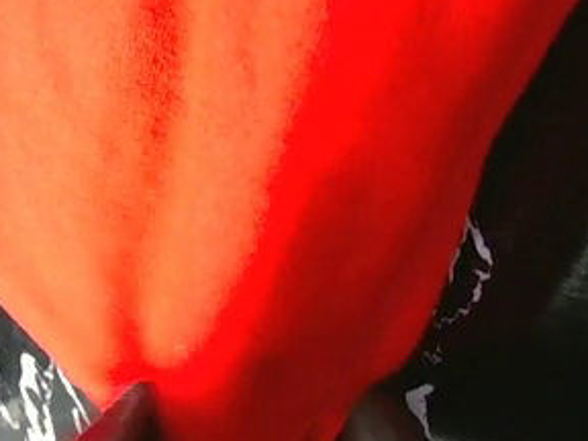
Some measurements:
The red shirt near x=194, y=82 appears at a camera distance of 12.3 cm.
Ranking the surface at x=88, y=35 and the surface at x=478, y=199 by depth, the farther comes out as the surface at x=88, y=35.
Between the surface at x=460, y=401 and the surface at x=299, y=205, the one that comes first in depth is the surface at x=299, y=205.
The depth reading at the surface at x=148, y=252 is 14.2 cm.
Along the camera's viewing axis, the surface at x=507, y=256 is 12.1 cm out.
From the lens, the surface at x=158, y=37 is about 13.0 cm away.
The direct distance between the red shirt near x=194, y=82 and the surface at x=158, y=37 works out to 1.2 cm.
